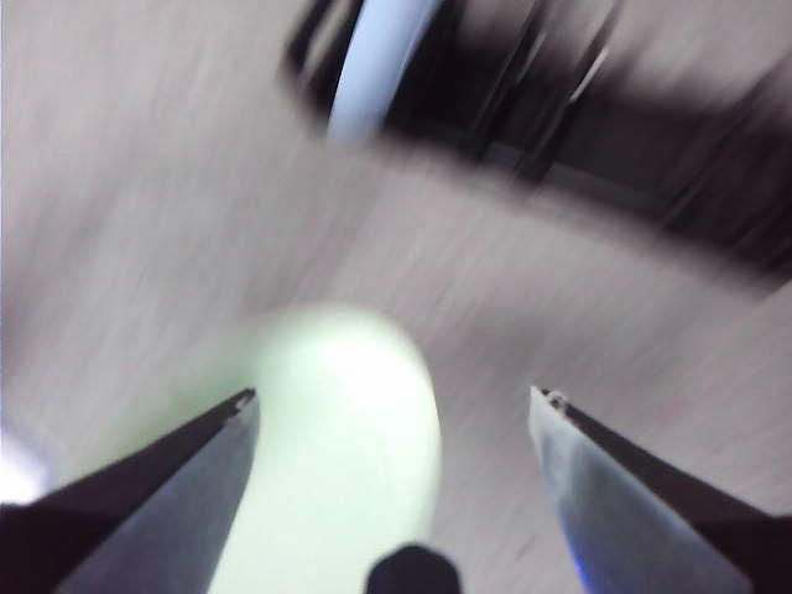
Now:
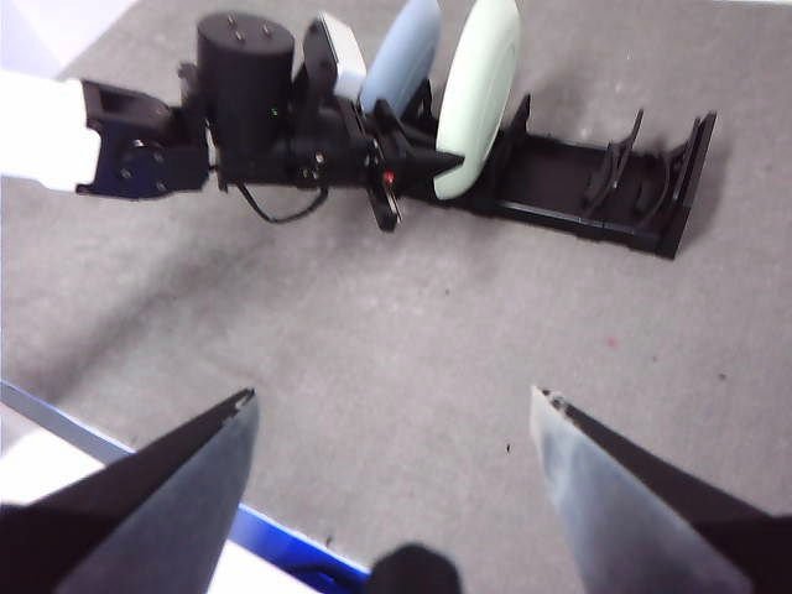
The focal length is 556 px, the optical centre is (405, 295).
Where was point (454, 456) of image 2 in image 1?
[467, 537]
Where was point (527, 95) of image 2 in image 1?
[602, 27]
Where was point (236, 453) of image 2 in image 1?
on the gripper
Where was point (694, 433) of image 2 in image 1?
hidden
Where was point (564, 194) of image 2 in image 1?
[639, 176]
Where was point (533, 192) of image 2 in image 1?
[596, 169]
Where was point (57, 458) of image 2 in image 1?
[22, 481]
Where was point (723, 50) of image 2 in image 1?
out of view
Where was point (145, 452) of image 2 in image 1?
on the gripper
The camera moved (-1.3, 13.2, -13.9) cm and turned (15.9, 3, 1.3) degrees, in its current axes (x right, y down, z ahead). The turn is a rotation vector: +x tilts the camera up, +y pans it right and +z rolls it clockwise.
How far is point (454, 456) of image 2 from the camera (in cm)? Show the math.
Same point in image 1: (467, 537)
Lens distortion: small
Corrected for the turn = (467, 537) rotated by (-15.9, -3, -1.3) degrees = (455, 748)
Shift in y = 748 − 456 = 292 px
Pixels from centre = 748 − 295 = 453 px
Depth = (focal length × move down − pixels from centre × move ahead) / shift = (556 × 13.2 − 453 × (-13.9)) / 292 = (7339.2 − (-6296.7)) / 292 = 13635.9 / 292 = 46.7 cm
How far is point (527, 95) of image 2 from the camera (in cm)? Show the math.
Same point in image 1: (602, 27)
Lens distortion: small
Corrected for the turn = (602, 27) rotated by (-15.9, -3, -1.3) degrees = (551, 198)
Shift in y = 198 − 95 = 103 px
Pixels from centre = 198 − 295 = -97 px
Depth = (focal length × move down − pixels from centre × move ahead) / shift = (556 × 13.2 − (-97) × (-13.9)) / 103 = (7339.2 − 1348.3) / 103 = 5990.9 / 103 = 58.2 cm
